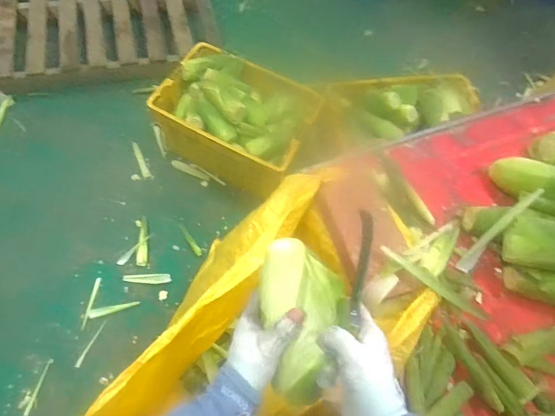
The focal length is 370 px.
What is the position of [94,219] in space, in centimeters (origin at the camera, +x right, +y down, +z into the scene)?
(-74.8, 4.7, 145.2)

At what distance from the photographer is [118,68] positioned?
63.96 inches

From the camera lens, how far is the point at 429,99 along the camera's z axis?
136.5cm

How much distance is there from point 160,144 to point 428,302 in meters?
1.287

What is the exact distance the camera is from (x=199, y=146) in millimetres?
1515

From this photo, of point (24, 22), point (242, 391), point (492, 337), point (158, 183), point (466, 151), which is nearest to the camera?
point (242, 391)

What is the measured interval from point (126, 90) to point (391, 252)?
4.829 feet

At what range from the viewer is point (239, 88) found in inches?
53.20

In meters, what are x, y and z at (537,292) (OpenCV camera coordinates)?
(0.441, 0.144, 0.672)

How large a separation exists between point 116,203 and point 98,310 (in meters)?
0.427

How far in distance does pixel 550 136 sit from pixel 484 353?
0.468m

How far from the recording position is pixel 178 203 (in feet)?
4.884

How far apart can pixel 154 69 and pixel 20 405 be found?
4.625 ft

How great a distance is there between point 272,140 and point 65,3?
132.0 centimetres

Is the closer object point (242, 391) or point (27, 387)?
point (242, 391)

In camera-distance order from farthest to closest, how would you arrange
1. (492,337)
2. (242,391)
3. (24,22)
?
(24,22), (492,337), (242,391)

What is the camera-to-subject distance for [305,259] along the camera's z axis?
40.2cm

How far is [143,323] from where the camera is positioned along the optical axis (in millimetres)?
1313

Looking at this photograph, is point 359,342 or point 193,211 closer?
point 359,342

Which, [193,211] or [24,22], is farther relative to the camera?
[24,22]

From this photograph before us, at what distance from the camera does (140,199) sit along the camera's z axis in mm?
1460

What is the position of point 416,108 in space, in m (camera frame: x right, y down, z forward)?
(0.499, -0.360, 1.389)

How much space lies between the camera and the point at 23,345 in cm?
126.0
